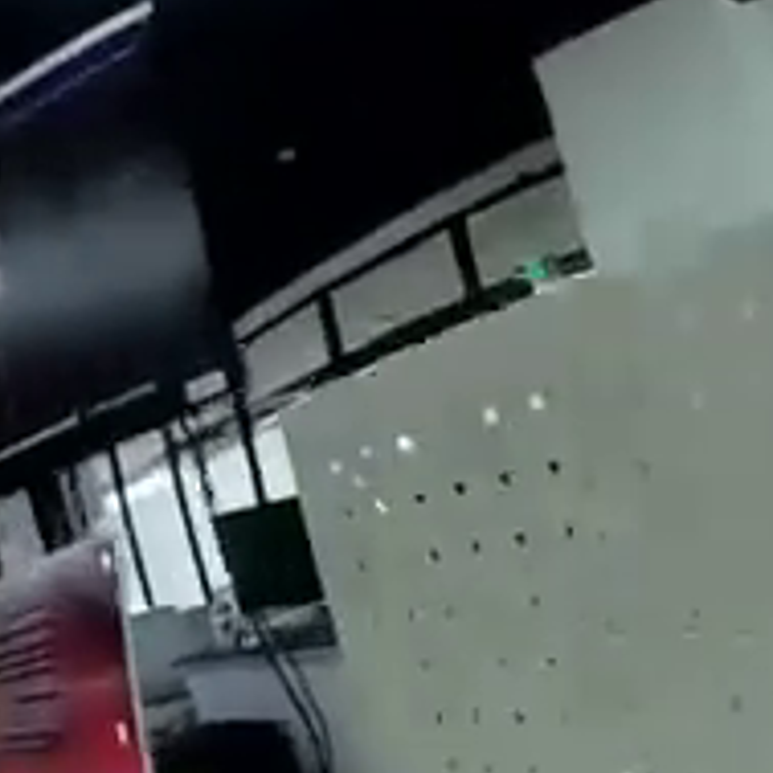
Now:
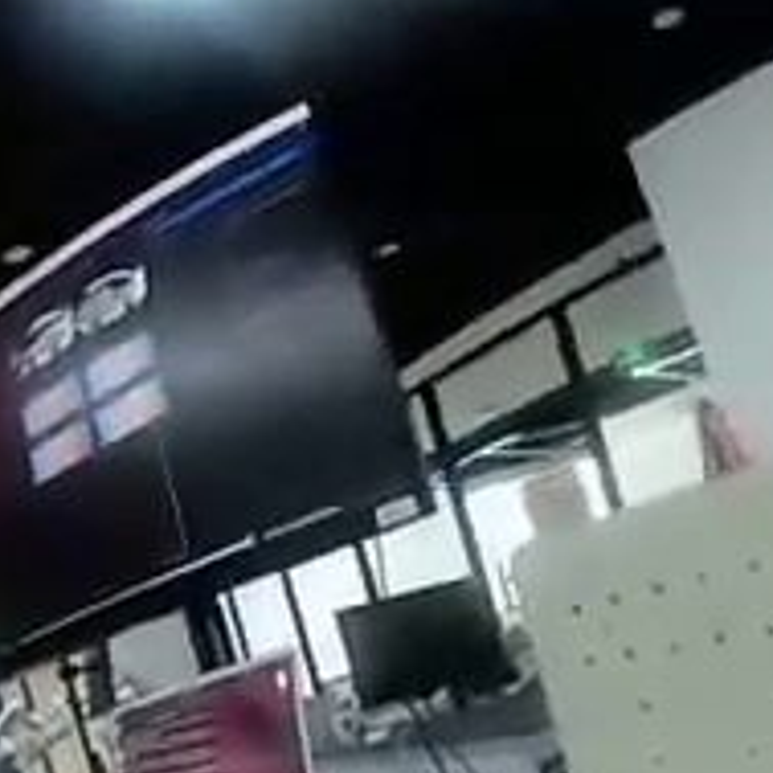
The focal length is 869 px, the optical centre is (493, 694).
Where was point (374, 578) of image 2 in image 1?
[263, 483]
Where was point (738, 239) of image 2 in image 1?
[633, 152]
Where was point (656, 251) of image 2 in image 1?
[556, 168]
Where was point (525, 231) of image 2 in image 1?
[426, 141]
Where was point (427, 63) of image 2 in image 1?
out of view
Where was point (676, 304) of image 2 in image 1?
[573, 219]
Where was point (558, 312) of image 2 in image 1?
[456, 225]
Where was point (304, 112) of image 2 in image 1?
[149, 7]
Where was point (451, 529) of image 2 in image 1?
hidden
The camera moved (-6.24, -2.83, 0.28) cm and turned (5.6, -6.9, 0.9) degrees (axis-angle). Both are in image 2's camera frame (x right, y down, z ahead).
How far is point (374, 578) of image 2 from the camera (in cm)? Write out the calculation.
Same point in image 1: (263, 483)
Lens distortion: too large to triangulate
Depth ≈ 572.5 cm
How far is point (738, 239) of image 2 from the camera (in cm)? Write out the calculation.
Same point in image 1: (633, 152)
Lens distortion: too large to triangulate
Depth ≈ 254.6 cm
